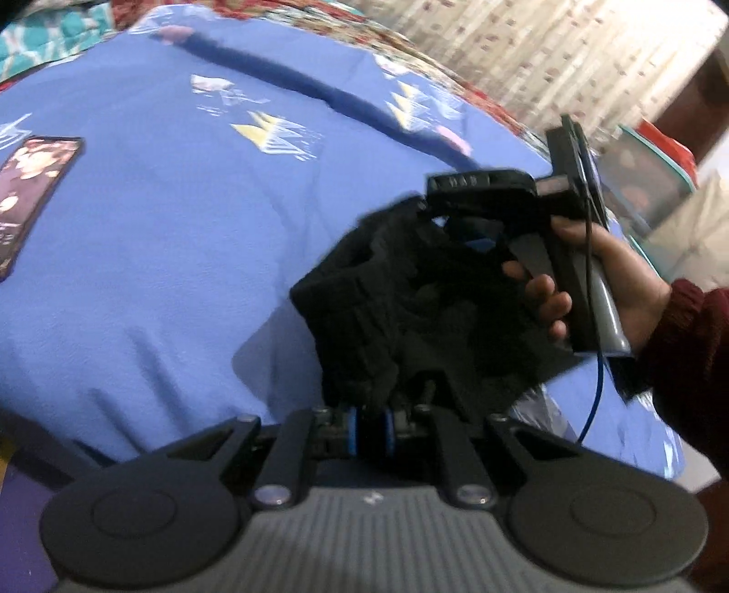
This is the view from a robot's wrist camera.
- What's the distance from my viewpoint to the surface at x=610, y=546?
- Looks like 3.6 cm.
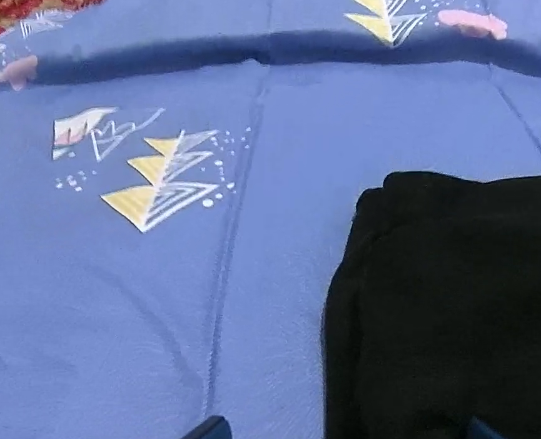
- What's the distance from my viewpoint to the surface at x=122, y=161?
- Looks like 38.5 cm.
